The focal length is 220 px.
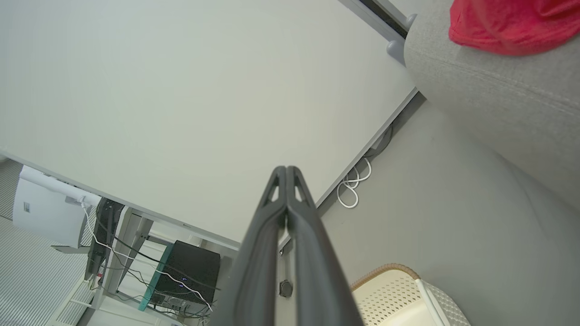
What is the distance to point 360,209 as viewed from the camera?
0.780m

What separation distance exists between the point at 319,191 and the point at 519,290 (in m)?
0.610

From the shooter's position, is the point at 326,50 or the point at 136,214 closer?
the point at 326,50

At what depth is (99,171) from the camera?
2.570ft

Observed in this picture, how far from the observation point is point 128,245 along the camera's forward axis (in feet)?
3.782

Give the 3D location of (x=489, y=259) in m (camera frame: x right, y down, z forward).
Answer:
(0.391, 0.189, 0.409)

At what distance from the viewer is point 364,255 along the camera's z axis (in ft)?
2.247

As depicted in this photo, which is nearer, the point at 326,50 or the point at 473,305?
the point at 473,305

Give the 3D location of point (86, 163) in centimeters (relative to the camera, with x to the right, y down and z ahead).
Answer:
(-71.5, 0.4, 76.3)

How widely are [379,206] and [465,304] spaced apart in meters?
0.340

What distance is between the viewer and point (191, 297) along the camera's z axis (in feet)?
5.642

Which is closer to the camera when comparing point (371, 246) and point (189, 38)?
point (189, 38)

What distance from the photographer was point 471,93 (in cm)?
24.9

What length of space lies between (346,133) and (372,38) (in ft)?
0.964

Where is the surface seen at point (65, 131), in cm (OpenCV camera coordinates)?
(-73.0, -10.1, 70.0)

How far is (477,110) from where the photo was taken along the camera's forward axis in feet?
0.838

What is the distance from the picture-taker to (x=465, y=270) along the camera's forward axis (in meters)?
0.434

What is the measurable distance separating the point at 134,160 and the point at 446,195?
96.4 cm

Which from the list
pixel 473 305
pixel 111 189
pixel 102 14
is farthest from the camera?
pixel 111 189

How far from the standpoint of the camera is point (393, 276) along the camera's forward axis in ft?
1.427

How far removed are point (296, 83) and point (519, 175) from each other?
571 mm

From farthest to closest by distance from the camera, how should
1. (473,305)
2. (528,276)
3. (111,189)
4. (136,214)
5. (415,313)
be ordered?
(136,214), (111,189), (415,313), (473,305), (528,276)

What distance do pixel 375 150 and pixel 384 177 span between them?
0.129m
